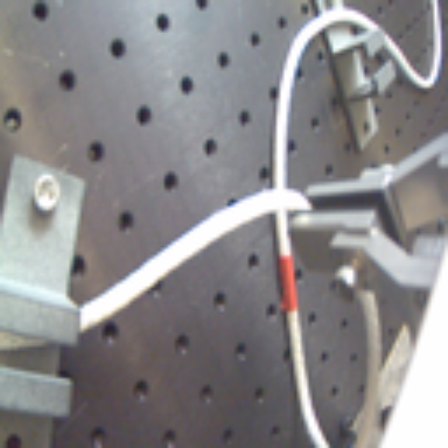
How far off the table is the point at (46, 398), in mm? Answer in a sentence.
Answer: Its height is 28 mm.
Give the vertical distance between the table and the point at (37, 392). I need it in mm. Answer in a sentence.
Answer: Its height is 28 mm.
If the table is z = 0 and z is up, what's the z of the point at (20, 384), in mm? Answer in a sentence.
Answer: Its height is 28 mm.
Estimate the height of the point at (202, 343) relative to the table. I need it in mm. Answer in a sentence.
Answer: Its height is 0 mm.
